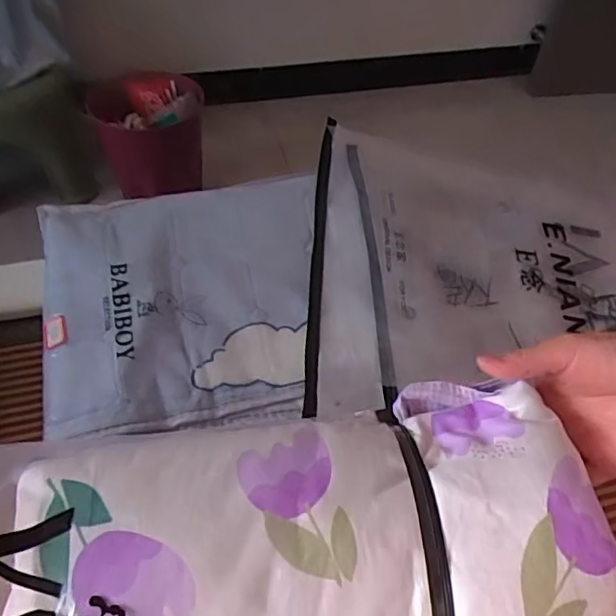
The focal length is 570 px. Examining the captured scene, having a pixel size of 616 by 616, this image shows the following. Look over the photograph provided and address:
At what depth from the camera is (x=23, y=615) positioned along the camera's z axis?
0.962 ft

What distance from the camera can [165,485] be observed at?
1.090 ft

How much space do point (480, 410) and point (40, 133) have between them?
128.1 cm

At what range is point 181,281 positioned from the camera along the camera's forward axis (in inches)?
20.37

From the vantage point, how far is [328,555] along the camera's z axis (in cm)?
30.4

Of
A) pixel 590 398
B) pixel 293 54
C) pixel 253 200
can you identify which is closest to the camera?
pixel 590 398

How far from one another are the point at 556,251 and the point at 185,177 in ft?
3.100

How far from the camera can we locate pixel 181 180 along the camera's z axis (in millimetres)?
1336

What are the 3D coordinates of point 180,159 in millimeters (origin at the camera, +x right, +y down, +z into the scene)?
(-286, -332, 1278)

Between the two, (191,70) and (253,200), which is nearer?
(253,200)

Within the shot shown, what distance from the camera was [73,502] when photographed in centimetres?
32.4

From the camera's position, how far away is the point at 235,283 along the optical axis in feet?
1.732

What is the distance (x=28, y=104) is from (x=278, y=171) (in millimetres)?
727

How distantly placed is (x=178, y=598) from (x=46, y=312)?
0.305 meters

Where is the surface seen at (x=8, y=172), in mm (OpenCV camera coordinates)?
(-725, -327, 1386)

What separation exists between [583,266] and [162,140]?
921mm

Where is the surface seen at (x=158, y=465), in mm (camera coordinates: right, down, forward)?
(-90, 94, 343)

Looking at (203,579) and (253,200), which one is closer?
(203,579)

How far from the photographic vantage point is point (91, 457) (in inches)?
13.80

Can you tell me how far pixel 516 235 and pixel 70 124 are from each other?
119.9cm

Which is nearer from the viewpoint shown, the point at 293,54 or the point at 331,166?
the point at 331,166

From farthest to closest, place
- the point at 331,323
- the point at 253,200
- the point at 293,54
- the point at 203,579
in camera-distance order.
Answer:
1. the point at 293,54
2. the point at 253,200
3. the point at 331,323
4. the point at 203,579

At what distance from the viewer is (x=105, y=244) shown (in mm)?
534
